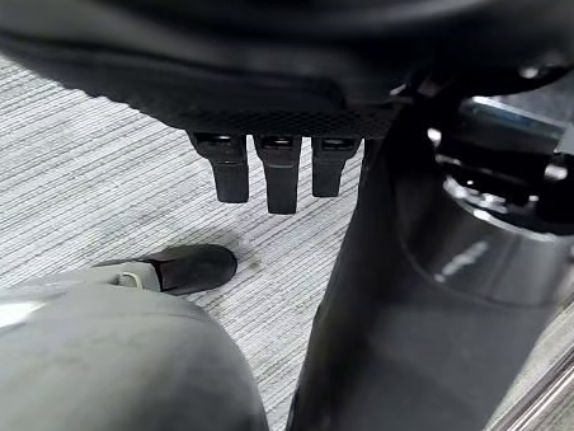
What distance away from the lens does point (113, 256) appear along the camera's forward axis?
61.7cm

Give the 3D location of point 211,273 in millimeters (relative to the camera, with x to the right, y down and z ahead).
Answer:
(-105, 82, 560)

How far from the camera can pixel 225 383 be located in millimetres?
107

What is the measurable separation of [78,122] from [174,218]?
19.5 centimetres

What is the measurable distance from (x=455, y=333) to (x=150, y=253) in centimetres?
61.7

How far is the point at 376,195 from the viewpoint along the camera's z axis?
0.065m

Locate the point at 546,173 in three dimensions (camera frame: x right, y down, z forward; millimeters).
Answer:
(41, -7, 57)

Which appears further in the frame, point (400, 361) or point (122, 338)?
point (122, 338)

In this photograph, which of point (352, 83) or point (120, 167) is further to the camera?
point (120, 167)

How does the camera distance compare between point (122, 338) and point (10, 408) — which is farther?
point (122, 338)

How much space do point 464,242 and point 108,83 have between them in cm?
6.4

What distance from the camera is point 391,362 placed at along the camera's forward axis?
0.218ft

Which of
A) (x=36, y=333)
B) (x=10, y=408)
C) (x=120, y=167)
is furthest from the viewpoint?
(x=120, y=167)

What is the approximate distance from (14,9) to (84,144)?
0.616 metres

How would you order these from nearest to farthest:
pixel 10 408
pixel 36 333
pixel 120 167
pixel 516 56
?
pixel 516 56 < pixel 10 408 < pixel 36 333 < pixel 120 167

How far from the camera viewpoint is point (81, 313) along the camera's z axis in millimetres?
113

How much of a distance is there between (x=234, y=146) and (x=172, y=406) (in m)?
0.076

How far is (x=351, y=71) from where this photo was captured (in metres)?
0.059

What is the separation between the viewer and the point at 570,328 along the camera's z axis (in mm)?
655

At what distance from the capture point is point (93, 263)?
611 mm

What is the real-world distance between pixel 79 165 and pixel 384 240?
638 mm

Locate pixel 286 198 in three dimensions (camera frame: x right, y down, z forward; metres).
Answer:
(0.000, -0.009, 0.213)

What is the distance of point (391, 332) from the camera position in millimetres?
64
